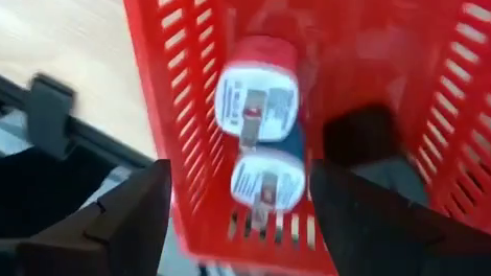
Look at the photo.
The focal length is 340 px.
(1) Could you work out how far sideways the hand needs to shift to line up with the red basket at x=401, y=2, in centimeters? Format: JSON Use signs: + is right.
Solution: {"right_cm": 6.1}
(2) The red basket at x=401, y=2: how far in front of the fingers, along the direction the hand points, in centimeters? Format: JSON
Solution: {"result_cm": 3.5}
